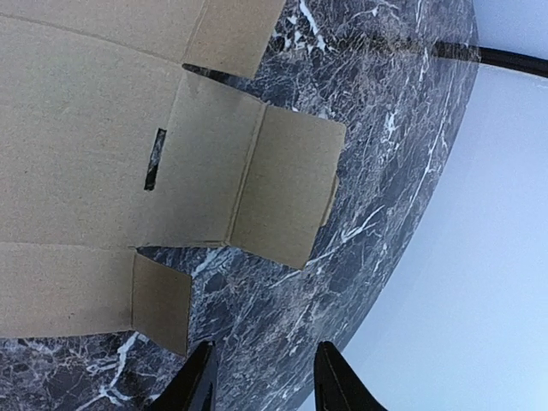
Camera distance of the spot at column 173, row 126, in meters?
0.133 m.
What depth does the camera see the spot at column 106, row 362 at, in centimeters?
15.0 cm.
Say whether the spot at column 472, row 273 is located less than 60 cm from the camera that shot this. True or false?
True.
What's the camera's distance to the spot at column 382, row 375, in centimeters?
39.9 cm.
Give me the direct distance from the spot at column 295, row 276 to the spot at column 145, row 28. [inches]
8.4 in.
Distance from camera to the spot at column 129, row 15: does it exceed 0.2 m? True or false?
False.
